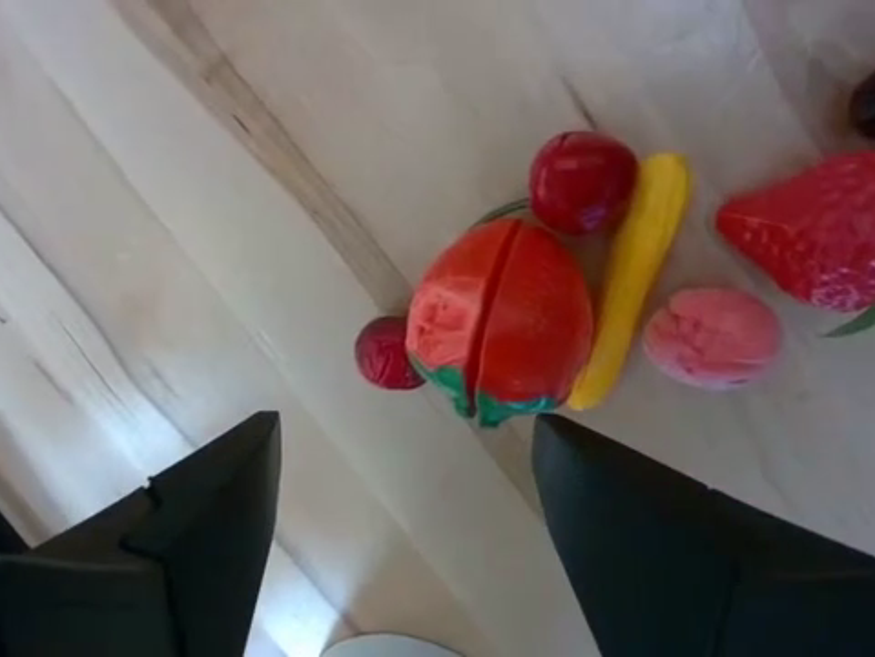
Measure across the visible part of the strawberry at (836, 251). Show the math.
Real span ≈ 3.0 cm
Edge pixels: (802, 170), (861, 309)
Span in pixels = sqrt((861 - 802)^2 + (309 - 170)^2) = 151 px
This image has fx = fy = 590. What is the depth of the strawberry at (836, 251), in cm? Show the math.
Distance from the camera = focal length * real span / span in pixels = 590 * 3.0 / 151 = 11.7 cm
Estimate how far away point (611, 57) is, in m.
0.135
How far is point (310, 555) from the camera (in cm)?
22.5
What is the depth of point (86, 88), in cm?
18.8
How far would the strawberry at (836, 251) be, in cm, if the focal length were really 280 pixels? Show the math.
Distance from the camera = focal length * real span / span in pixels = 280 * 3.0 / 151 = 5.6 cm
